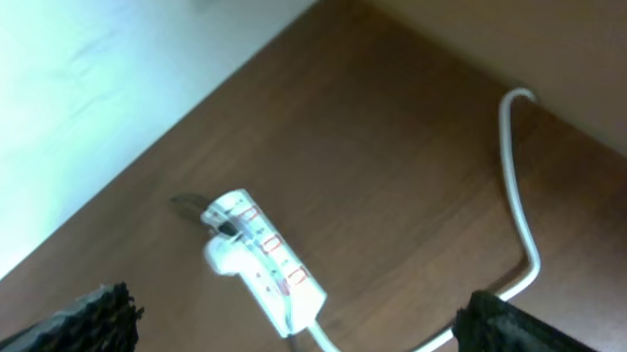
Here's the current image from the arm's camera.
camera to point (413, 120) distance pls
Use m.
approx. 0.496 meters
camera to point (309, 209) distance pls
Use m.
approx. 0.480 meters
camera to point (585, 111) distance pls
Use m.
approx. 0.417 meters
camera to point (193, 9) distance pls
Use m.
approx. 0.490 meters
